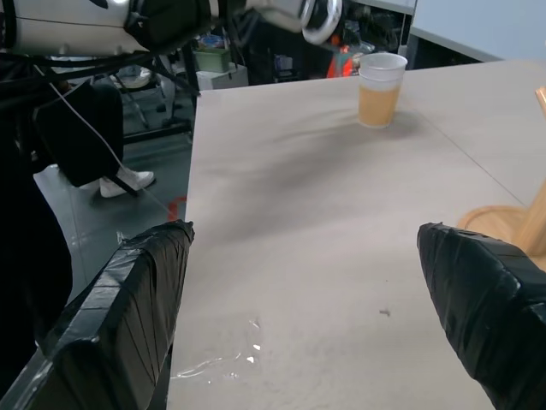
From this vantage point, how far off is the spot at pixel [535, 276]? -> approximately 6.4 centimeters
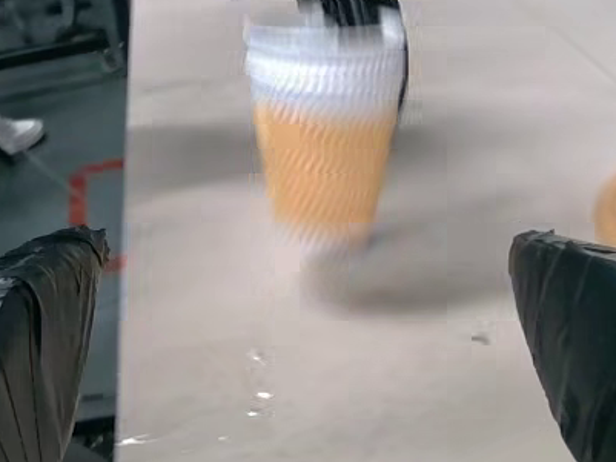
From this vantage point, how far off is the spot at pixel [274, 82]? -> approximately 25.0 centimeters
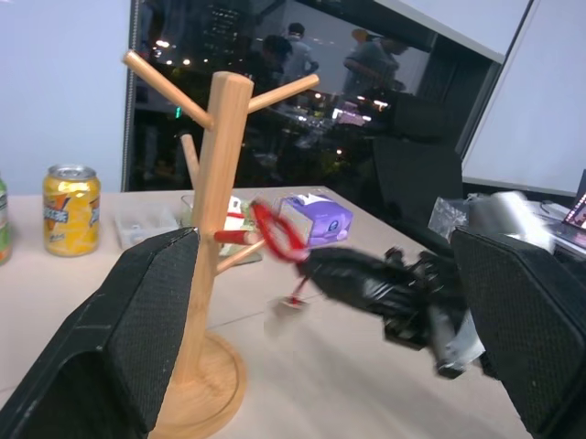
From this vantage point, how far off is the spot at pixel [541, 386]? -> approximately 6.6 centimeters
